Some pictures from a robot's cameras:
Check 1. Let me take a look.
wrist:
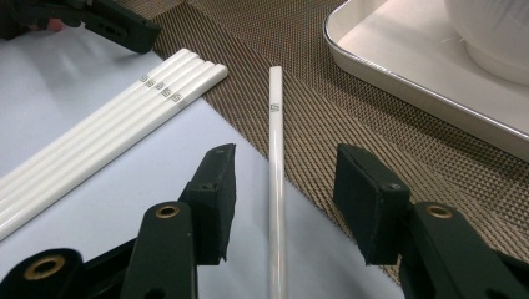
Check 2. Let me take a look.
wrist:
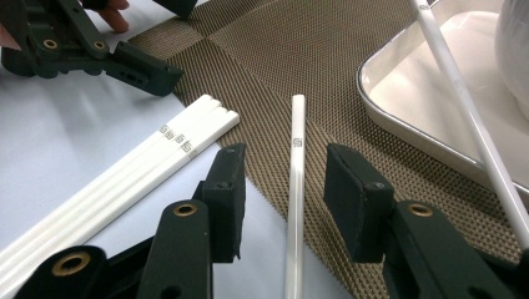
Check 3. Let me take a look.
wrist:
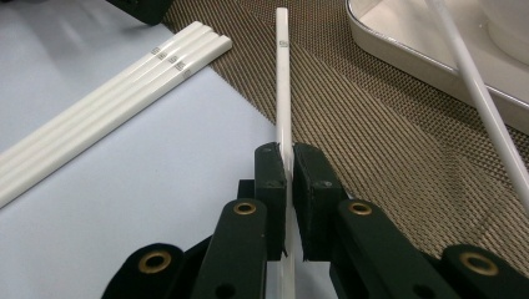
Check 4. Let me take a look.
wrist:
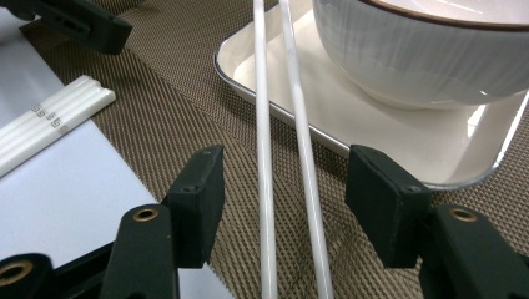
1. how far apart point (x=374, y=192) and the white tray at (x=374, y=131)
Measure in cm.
7.2cm.
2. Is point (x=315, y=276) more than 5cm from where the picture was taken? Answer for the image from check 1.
Yes.
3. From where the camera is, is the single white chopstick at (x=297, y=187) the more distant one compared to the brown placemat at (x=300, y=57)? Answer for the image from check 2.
No.
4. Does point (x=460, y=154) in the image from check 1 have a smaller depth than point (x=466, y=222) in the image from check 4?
No.
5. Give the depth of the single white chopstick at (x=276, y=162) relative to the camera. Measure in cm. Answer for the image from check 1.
12.7cm.
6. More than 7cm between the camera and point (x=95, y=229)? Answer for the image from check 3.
Yes.
